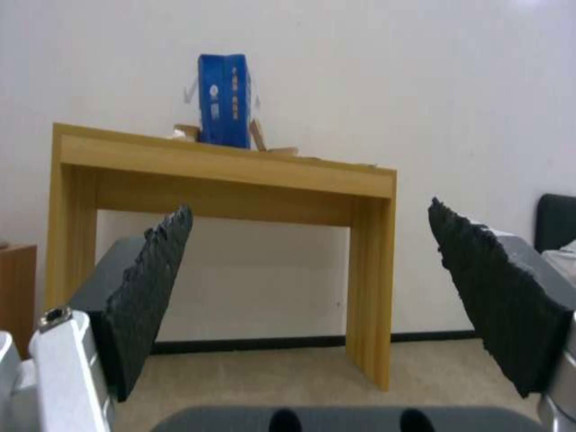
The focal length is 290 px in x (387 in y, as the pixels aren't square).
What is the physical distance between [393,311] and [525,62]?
5.633 ft

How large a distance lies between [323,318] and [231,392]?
687 millimetres

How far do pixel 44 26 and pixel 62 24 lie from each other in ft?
0.25

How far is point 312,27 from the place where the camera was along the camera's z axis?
5.649 ft

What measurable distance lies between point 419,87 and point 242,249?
4.536 ft

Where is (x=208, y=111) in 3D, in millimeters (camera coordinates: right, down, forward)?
(-337, -328, 1222)

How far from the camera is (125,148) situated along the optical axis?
3.567ft

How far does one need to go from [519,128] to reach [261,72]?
6.301 feet

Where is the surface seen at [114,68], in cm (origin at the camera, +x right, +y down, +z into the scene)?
(-87.7, -55.6, 146.0)

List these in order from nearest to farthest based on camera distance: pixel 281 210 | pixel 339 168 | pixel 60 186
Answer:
1. pixel 60 186
2. pixel 339 168
3. pixel 281 210

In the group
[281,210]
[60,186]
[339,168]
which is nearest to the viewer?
[60,186]

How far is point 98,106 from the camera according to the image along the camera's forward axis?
144.3 centimetres

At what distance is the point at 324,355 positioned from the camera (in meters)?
1.61

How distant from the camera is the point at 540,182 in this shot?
7.180 ft

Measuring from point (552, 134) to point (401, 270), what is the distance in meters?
1.52

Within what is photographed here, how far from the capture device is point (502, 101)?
2.09 meters

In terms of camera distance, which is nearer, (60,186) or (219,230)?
(60,186)

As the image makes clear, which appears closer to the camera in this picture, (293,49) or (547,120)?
(293,49)

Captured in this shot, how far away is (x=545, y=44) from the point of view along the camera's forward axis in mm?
2191

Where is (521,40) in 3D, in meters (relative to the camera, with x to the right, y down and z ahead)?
(1.702, -0.964, 2.131)

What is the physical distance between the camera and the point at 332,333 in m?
1.75

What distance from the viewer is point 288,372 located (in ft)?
4.68
